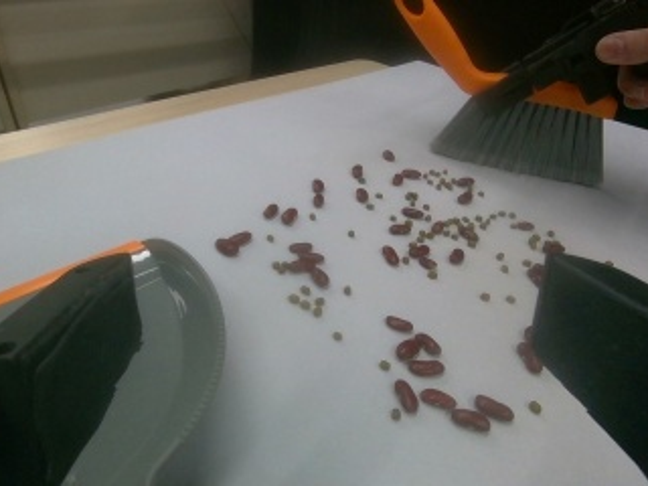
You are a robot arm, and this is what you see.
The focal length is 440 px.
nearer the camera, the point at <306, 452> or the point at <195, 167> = point at <306, 452>
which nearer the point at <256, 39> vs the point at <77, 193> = point at <77, 193>
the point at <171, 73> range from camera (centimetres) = 147.2
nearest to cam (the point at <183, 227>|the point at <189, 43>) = point at <183, 227>
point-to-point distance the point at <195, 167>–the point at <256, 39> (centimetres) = 134.7
